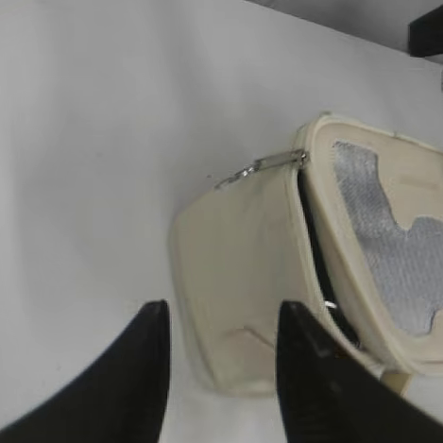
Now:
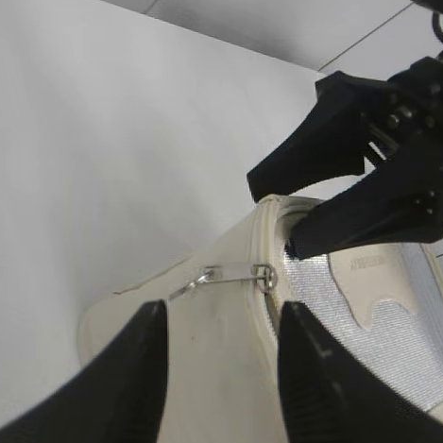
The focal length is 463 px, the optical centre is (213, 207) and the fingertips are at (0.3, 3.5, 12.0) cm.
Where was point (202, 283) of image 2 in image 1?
[252, 171]
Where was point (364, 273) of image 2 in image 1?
[412, 189]
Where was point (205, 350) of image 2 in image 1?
[250, 225]
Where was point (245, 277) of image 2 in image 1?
[285, 161]
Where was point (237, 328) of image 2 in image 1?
[275, 202]
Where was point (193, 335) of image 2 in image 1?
[240, 215]
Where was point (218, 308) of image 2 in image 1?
[263, 190]
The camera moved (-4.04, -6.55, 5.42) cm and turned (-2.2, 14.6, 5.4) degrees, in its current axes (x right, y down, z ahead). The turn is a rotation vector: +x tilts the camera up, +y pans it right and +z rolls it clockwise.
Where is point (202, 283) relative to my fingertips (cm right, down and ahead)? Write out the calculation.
Same point in image 1: (252, 171)
Lens distortion: small
With the camera's turn undone = (252, 171) rotated by (2.2, -14.6, -5.4) degrees = (129, 155)
Parallax in y = 155 − 283 = -128 px
Pixels from centre = 155 − 207 = -52 px
Depth = (focal length × move down − pixels from centre × move ahead) ÷ parallax = (463 × (-6.55) − (-52) × 5.42) ÷ (-128) = (-3032.65 − (-281.84)) ÷ (-128) = -2750.81 ÷ (-128) = 21.5 cm
Right of the camera = (x − centre x) × depth ÷ focal length = (202 − 213) × 21.5 ÷ 463 = -0.5 cm
Down from the camera = (y − centre y) × depth ÷ focal length = (283 − 207) × 21.5 ÷ 463 = 3.5 cm
From the fingertips = (right, down, depth) − fingertips = (-0.5, 3.5, 21.5) − (0.3, 3.5, 12.0) = (-0.8, 0.0, 9.5) cm
Is that point where the fingertips would close? no
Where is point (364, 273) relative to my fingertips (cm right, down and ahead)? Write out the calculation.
Same point in image 1: (412, 189)
Lens distortion: small
With the camera's turn undone = (412, 189) rotated by (2.2, -14.6, -5.4) degrees = (281, 161)
Parallax in y = 161 − 273 = -112 px
Pixels from centre = 161 − 207 = -46 px
Depth = (focal length × move down − pixels from centre × move ahead) ÷ parallax = (463 × (-6.55) − (-46) × 5.42) ÷ (-112) = (-3032.65 − (-249.32)) ÷ (-112) = -2783.33 ÷ (-112) = 24.9 cm
Right of the camera = (x − centre x) × depth ÷ focal length = (364 − 213) × 24.9 ÷ 463 = 8.1 cm
Down from the camera = (y − centre y) × depth ÷ focal length = (273 − 207) × 24.9 ÷ 463 = 3.5 cm
From the fingertips = (right, down, depth) − fingertips = (8.1, 3.5, 24.9) − (0.3, 3.5, 12.0) = (7.8, 0.0, 12.9) cm
Is that point where the fingertips would close? no
